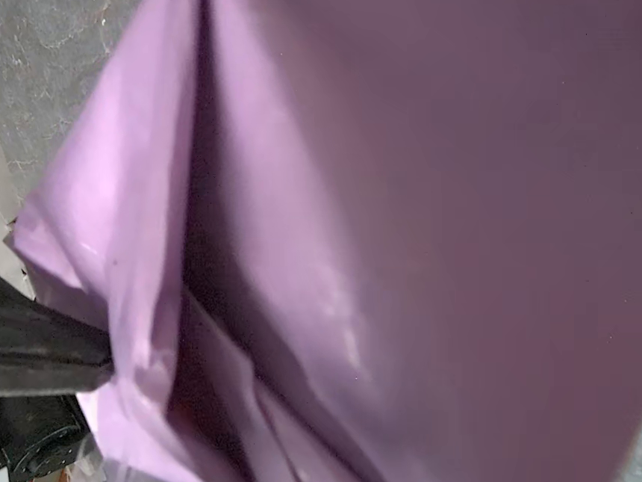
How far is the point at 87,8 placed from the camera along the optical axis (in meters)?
0.293

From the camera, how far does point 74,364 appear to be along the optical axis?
0.107m

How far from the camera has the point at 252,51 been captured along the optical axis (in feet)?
0.158

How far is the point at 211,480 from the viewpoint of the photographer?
67mm

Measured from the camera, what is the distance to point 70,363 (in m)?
0.106
